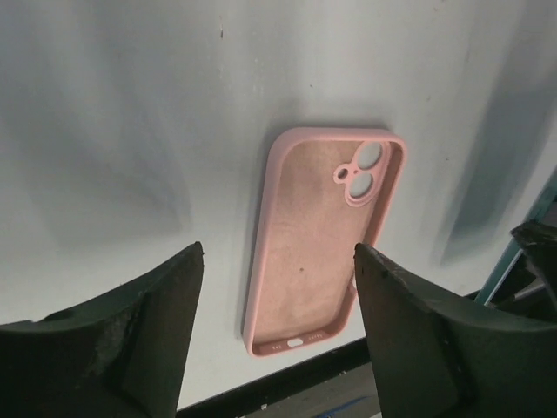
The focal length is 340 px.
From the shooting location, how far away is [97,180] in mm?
132

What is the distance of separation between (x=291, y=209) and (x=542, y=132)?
20.0cm

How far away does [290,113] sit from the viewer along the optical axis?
15.1 centimetres

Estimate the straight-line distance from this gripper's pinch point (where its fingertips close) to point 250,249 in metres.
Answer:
0.038

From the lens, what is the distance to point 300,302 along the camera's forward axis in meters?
0.226

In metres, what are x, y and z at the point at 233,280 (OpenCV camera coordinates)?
(-0.027, 0.039, 0.190)

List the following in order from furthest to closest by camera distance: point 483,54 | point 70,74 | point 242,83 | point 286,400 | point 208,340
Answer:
point 286,400 → point 208,340 → point 483,54 → point 242,83 → point 70,74

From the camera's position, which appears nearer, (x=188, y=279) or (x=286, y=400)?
(x=188, y=279)

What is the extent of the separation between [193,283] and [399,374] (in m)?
0.081

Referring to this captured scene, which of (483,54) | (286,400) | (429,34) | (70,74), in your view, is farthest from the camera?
(286,400)

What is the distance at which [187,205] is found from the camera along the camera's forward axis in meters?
0.153

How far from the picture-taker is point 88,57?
0.361ft

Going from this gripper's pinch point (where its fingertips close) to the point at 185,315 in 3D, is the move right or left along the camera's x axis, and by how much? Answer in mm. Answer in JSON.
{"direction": "left", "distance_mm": 33}

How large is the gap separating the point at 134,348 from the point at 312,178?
0.118 m

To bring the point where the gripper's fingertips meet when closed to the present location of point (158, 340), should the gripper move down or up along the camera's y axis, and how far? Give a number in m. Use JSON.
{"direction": "down", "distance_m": 0.019}

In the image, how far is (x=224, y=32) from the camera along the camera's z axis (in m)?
0.123

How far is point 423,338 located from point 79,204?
0.129m

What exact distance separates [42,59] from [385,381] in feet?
0.485

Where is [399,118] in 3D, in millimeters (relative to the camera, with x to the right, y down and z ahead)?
(62, -49, 179)

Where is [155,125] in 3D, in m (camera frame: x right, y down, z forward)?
(-0.048, -0.033, 0.130)

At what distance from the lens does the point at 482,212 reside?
0.264 m

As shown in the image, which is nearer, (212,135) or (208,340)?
(212,135)

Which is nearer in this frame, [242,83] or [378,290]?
[378,290]

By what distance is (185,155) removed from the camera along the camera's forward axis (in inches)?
5.55

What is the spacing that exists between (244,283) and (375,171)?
9.7 cm

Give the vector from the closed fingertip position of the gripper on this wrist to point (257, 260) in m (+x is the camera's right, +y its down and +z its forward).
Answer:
(-0.012, 0.010, 0.040)

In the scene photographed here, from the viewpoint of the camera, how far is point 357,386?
33.1 cm
